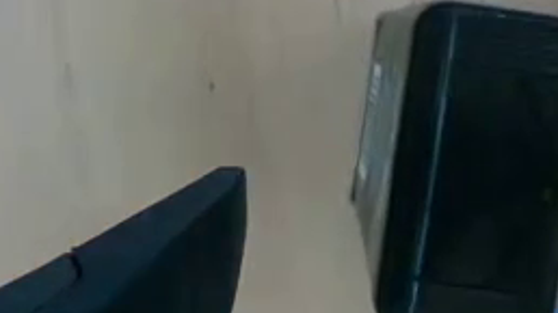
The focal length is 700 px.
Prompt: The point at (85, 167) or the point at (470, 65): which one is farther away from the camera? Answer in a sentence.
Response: Between the point at (470, 65) and the point at (85, 167), the one that lies farther from the camera is the point at (85, 167).

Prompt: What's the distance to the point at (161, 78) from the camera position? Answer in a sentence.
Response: Measured from the camera, the point at (161, 78) is 198 millimetres away.

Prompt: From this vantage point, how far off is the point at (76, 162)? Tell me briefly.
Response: The depth of the point at (76, 162) is 204 millimetres.

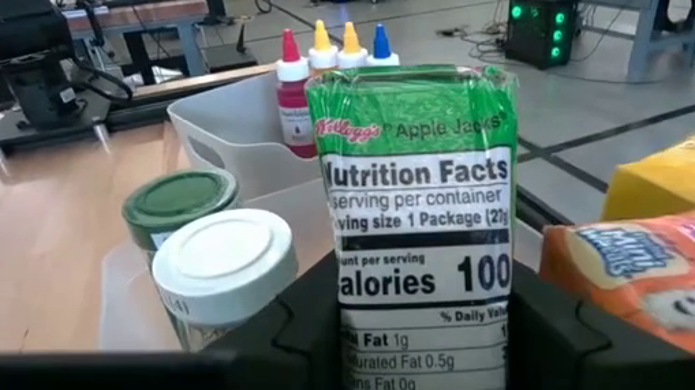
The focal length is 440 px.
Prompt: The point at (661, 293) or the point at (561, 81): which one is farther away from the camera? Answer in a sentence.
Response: Between the point at (561, 81) and the point at (661, 293), the one that lies farther from the camera is the point at (561, 81).

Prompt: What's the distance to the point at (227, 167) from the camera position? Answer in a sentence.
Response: Measured from the camera, the point at (227, 167) is 305 millimetres away.

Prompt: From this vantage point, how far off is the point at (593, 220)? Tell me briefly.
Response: The depth of the point at (593, 220) is 1665 millimetres.

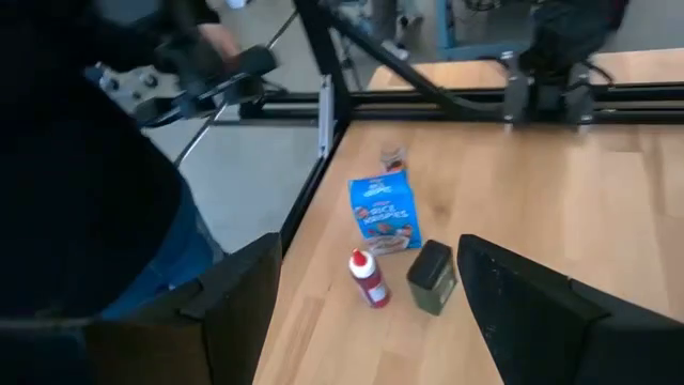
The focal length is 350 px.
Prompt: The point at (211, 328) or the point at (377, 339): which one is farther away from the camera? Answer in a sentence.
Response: Between the point at (377, 339) and the point at (211, 328), the one that lies farther from the camera is the point at (377, 339).

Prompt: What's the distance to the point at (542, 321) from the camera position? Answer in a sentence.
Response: Measured from the camera, the point at (542, 321) is 69 millimetres away.

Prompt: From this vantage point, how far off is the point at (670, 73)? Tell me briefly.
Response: The depth of the point at (670, 73) is 551 millimetres.

